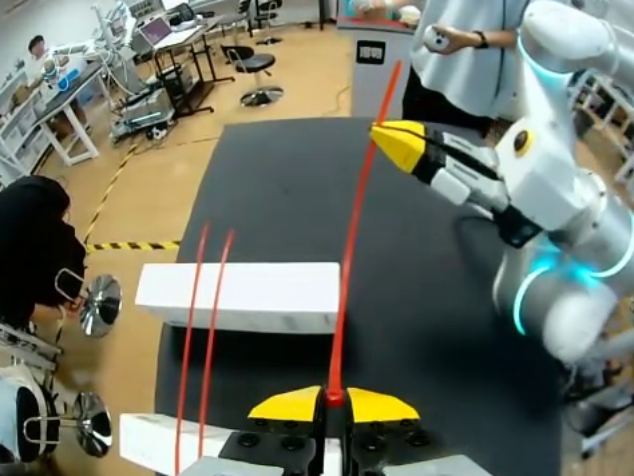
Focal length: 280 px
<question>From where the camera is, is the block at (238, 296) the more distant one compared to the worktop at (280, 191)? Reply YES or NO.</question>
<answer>NO</answer>
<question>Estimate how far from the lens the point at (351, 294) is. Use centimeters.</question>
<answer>About 43.0 cm.</answer>
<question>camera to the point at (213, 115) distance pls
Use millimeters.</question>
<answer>It's 2169 mm away.</answer>
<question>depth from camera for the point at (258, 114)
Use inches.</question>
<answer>Approximately 82.7 in.</answer>
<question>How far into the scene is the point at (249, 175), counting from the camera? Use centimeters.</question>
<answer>Looks like 58.5 cm.</answer>
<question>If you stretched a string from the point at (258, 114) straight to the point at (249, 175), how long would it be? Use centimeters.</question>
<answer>approx 177.7 cm</answer>
